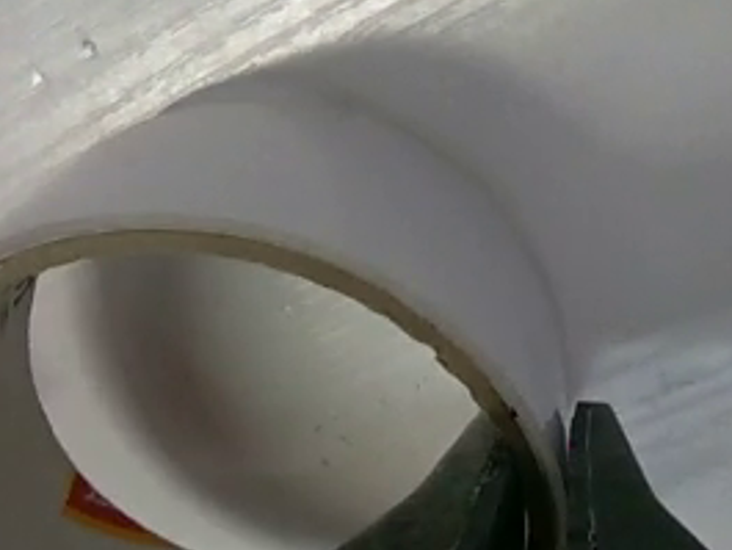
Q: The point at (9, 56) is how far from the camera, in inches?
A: approx. 6.7 inches
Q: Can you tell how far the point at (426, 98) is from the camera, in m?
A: approx. 0.154 metres
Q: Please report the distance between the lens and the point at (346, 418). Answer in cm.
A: approx. 17.9 centimetres
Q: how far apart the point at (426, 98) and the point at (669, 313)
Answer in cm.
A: approx. 4.7 centimetres
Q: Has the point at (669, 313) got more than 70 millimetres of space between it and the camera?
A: yes
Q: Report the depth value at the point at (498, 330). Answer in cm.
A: approx. 13.1 centimetres
